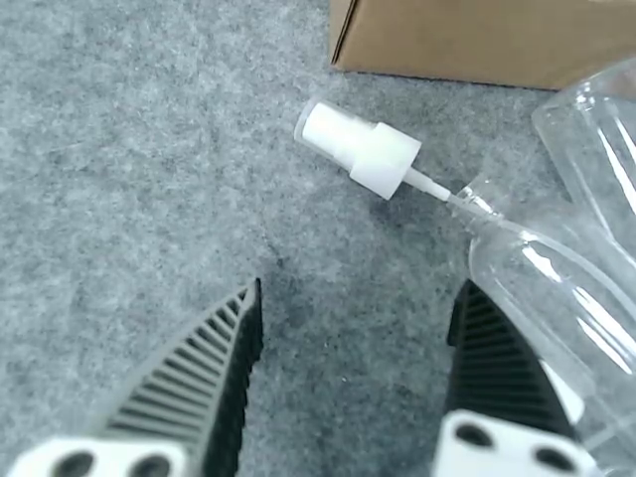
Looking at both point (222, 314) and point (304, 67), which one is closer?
point (222, 314)

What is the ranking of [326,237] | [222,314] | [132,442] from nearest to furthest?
[132,442] < [222,314] < [326,237]

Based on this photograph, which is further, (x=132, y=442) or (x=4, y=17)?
(x=4, y=17)

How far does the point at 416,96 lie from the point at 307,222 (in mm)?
60

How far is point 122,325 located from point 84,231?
0.106ft

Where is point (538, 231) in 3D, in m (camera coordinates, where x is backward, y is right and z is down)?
(-0.154, 0.075, -0.004)

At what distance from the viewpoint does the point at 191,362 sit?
0.319ft

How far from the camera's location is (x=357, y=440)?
13.8 centimetres

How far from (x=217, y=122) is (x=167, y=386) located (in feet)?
0.305

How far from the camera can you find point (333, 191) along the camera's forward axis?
0.496 feet

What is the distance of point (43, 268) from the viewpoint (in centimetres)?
13.9

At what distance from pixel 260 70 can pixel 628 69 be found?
131 millimetres

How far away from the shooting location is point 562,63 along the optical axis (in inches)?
5.87

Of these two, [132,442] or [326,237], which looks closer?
[132,442]

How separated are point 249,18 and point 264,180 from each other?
60 millimetres

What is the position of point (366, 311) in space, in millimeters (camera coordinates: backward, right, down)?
(-145, 16, 22)

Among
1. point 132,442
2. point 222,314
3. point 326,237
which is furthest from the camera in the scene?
point 326,237

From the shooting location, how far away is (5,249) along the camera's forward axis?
0.455 ft

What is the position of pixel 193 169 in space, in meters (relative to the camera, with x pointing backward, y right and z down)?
(-0.149, -0.041, -0.024)

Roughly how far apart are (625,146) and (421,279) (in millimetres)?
91

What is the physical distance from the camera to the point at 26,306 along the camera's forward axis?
0.446ft

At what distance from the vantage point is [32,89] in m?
0.149

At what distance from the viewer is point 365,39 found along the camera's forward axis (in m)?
0.140
